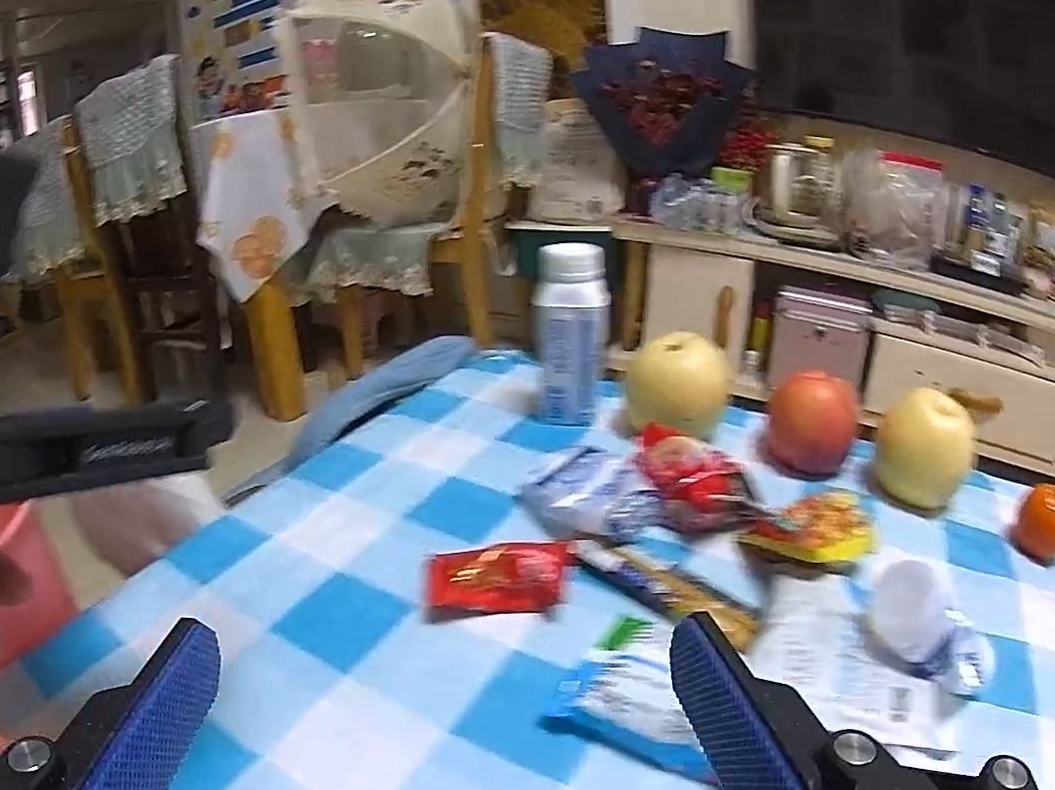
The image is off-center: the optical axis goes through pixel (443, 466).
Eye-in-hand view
Q1. Measured from the camera, what are the coordinates of the red wrapper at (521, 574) along x right, y down, z forward? Please use metres.
A1. [0.035, 0.057, 0.298]

Q2. Please state where the apple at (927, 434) is relative to the camera as three numbers (x, y, z) in metres, using axes x right, y down, z forward.
A2. [0.314, -0.015, 0.318]

